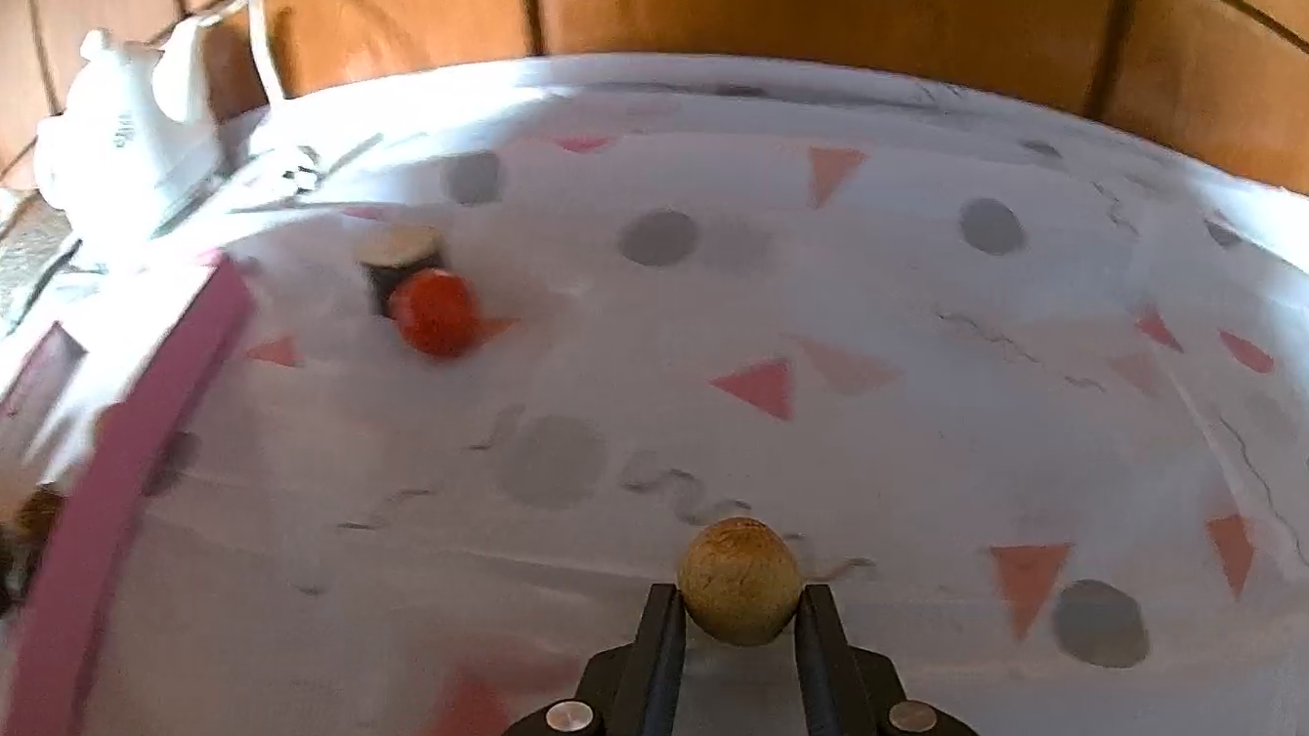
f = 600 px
Would the tan round fruit at pixel 739,581 take up less of the picture if it were relocated to the red tomato-like fruit at pixel 437,312's position?
[A] no
[B] yes
[B]
Swinging the camera right or left would put the red tomato-like fruit at pixel 437,312 closer to the centre of view. Which is it?
[A] right
[B] left
[B]
Which way would you flick the tan round fruit at pixel 739,581, right or left from the camera's view, to shrink its gap to the red tomato-like fruit at pixel 437,312?
[A] left
[B] right
[A]
Would the tan round fruit at pixel 739,581 need a longer hook than the red tomato-like fruit at pixel 437,312 to pull it in to the camera?
[A] yes
[B] no
[B]
